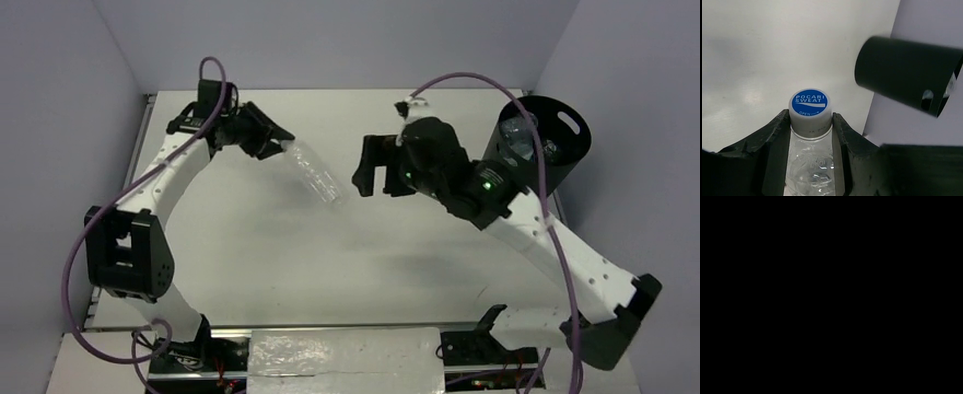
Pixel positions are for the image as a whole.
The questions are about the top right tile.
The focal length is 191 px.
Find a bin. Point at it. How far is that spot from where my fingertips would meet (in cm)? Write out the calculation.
Where the fingertips would meet: at (811, 114), depth ≈ 14.9 cm
Bin: at (901, 74), depth ≈ 49.6 cm
Forward = object depth - fingertip depth = 49.6 - 14.9 = 34.7 cm
Right of the fingertips ≈ 22.2 cm
Down from the fingertips ≈ -6.5 cm
Total distance = √(forward² + right² + down²) = √(34.7² + 22.2² + (-6.5)²) = 41.7 cm
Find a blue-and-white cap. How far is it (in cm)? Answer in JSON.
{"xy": [809, 103], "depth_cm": 13.1}
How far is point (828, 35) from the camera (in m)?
0.436
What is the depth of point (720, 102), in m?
0.301
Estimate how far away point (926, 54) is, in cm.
47.9
